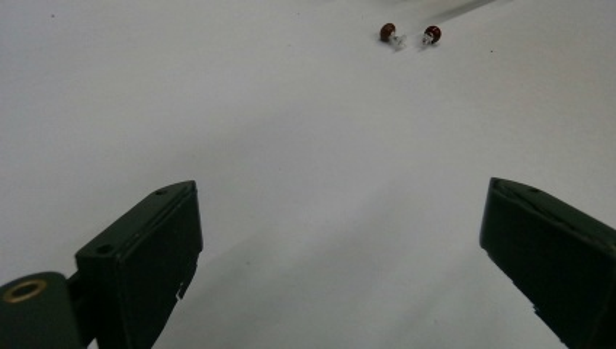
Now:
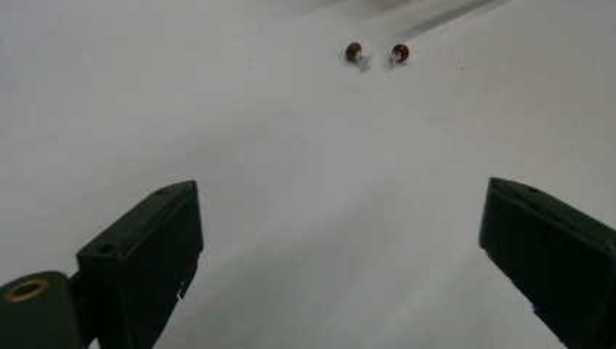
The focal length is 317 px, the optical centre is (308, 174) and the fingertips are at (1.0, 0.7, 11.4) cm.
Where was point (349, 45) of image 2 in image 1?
[383, 26]
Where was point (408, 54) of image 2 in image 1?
[441, 35]
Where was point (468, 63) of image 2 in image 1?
[498, 45]
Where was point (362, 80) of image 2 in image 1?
[395, 61]
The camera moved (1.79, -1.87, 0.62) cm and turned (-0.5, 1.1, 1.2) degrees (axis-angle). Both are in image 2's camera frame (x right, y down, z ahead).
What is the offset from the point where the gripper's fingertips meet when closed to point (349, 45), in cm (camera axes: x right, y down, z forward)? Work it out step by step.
Same point in image 1: (383, 26)
Lens distortion: small
Corrected for the turn = (383, 26) rotated by (0.5, -1.1, -1.2) degrees = (374, 22)
Parallax in x = 374 − 349 = 25 px
Pixels from centre = 374 − 308 = 66 px
Depth = (focal length × move right − pixels from centre × move ahead) ÷ parallax = (317 × 1.79 − 66 × 0.62) ÷ 25 = (567.43 − 40.92) ÷ 25 = 526.51 ÷ 25 = 21.1 cm
Right of the camera = (x − centre x) × depth ÷ focal length = (349 − 308) × 21.1 ÷ 317 = 2.7 cm
Down from the camera = (y − centre y) × depth ÷ focal length = (45 − 174) × 21.1 ÷ 317 = -8.6 cm
Offset = (right, down, depth) − fingertips = (2.7, -8.6, 21.1) − (1.0, 0.7, 11.4) = (1.7, -9.3, 9.7) cm
Would closing now pinch that exact spot? no
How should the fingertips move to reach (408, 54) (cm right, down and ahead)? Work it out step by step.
Same point in image 1: (441, 35)
Lens distortion: small
Corrected for the turn = (441, 35) rotated by (0.5, -1.1, -1.2) degrees = (431, 30)
Parallax in y = 30 − 54 = -24 px
Pixels from centre = 30 − 174 = -144 px
Depth = (focal length × move down − pixels from centre × move ahead) ÷ parallax = (317 × (-1.87) − (-144) × 0.62) ÷ (-24) = (-592.79 − (-89.28)) ÷ (-24) = -503.51 ÷ (-24) = 21.0 cm
Right of the camera = (x − centre x) × depth ÷ focal length = (408 − 308) × 21.0 ÷ 317 = 6.6 cm
Down from the camera = (y − centre y) × depth ÷ focal length = (54 − 174) × 21.0 ÷ 317 = -7.9 cm
Offset = (right, down, depth) − fingertips = (6.6, -7.9, 21.0) − (1.0, 0.7, 11.4) = (5.6, -8.6, 9.6) cm
Would closing now pinch that exact spot? no
